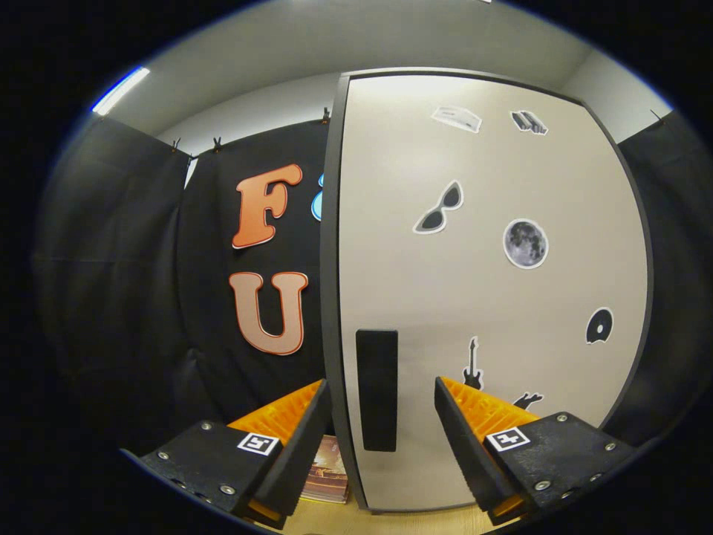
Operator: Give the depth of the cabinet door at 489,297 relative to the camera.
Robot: 0.176 m
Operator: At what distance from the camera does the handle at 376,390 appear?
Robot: 0.170 m
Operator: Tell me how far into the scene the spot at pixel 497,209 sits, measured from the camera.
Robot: 0.178 m
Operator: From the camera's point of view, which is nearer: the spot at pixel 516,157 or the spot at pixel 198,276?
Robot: the spot at pixel 516,157
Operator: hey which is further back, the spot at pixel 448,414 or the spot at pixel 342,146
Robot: the spot at pixel 342,146
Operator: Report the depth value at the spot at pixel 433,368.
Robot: 0.183 m
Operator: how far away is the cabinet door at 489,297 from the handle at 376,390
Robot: 0.130 m
